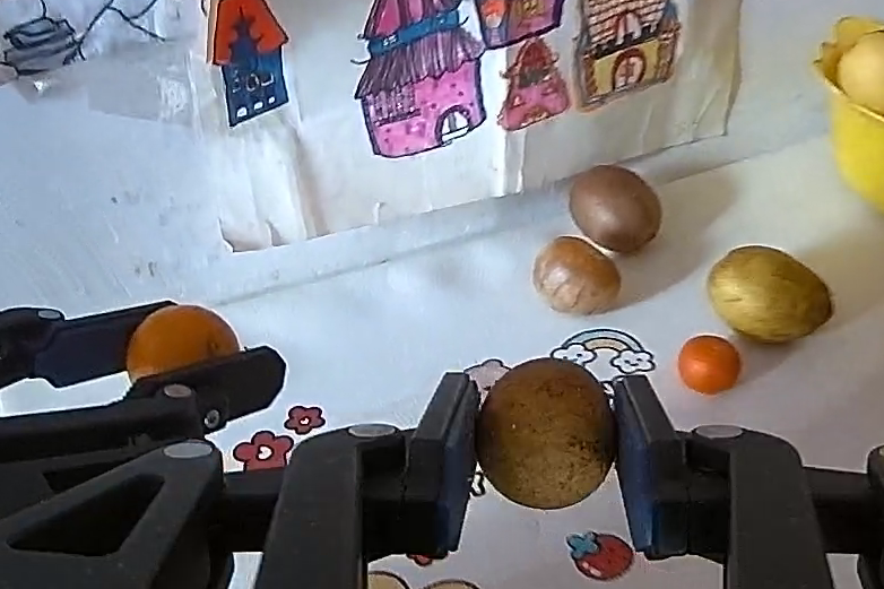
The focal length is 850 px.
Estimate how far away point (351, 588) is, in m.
0.064
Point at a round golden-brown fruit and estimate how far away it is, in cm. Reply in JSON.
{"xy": [545, 433], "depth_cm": 12.9}
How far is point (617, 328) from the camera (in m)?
0.496
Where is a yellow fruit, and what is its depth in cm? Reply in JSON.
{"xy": [883, 76], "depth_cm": 50.6}
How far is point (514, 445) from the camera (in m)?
0.129
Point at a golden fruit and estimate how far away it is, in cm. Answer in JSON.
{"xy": [768, 292], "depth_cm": 45.5}
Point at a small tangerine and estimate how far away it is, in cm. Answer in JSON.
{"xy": [707, 363], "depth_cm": 44.1}
